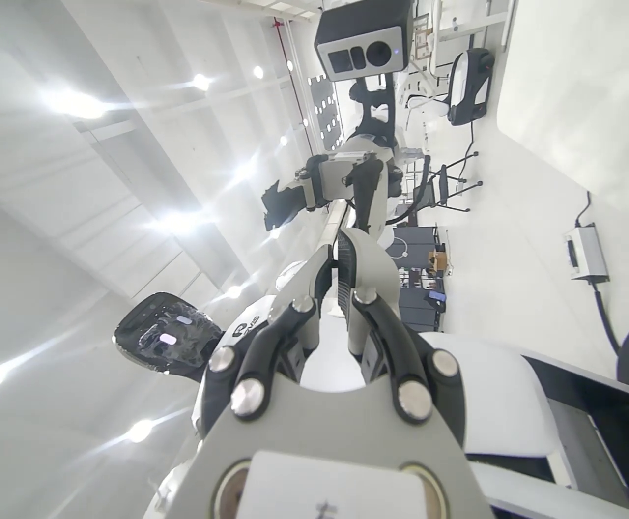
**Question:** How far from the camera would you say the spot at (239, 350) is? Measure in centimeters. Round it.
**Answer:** around 8 centimeters

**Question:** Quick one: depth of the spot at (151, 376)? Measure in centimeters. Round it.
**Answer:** around 291 centimeters

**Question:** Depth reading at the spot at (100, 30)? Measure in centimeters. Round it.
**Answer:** around 249 centimeters

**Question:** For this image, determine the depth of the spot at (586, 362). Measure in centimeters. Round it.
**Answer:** around 112 centimeters

